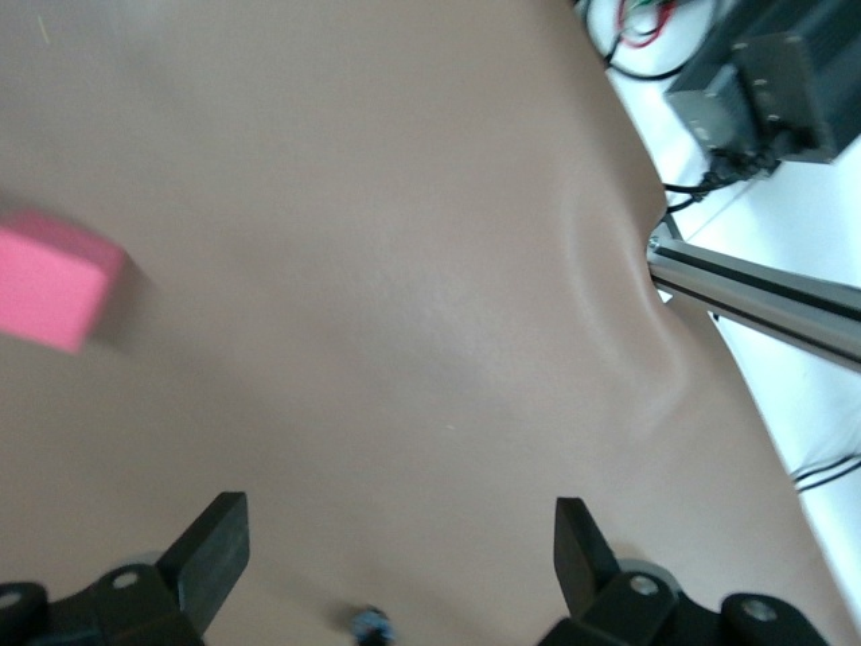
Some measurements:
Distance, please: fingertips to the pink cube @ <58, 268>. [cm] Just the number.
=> 28.3
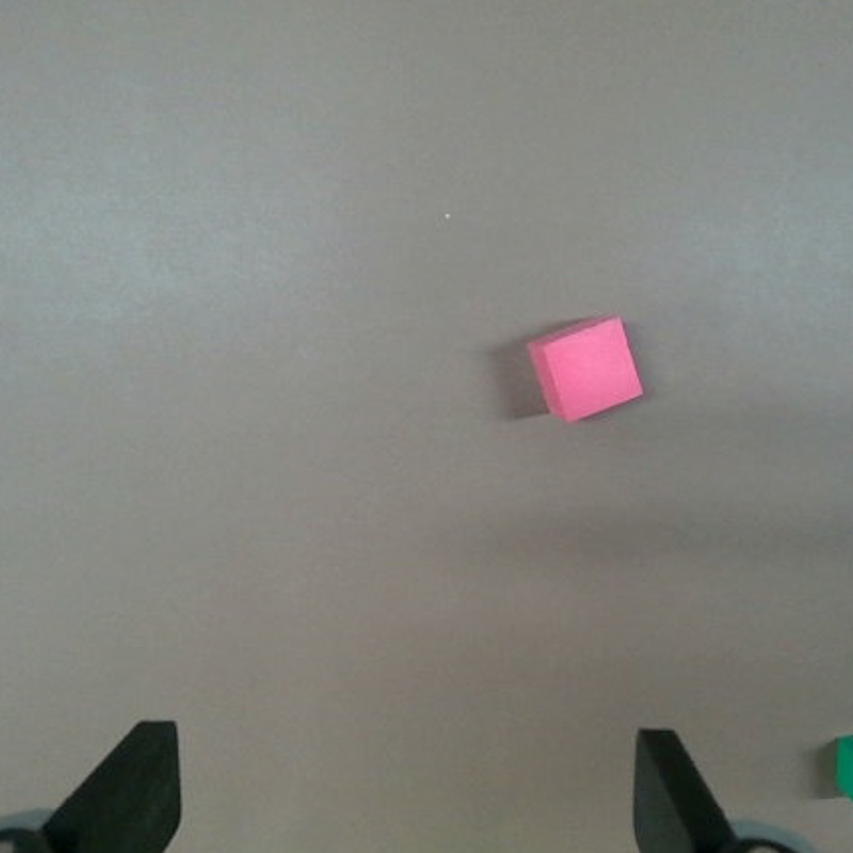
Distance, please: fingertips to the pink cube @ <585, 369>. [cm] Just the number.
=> 42.9
